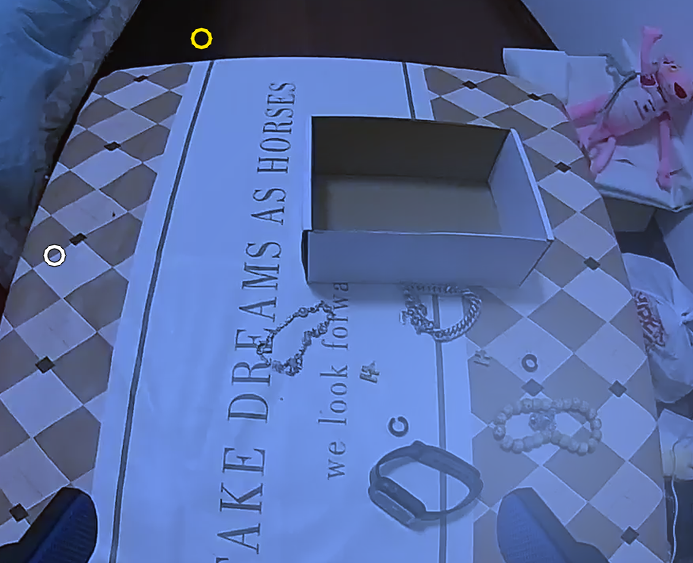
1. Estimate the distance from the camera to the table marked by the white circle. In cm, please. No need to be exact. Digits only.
38
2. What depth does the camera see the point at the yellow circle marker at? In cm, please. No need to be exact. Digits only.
133
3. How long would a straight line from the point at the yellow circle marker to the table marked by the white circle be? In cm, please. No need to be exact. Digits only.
121
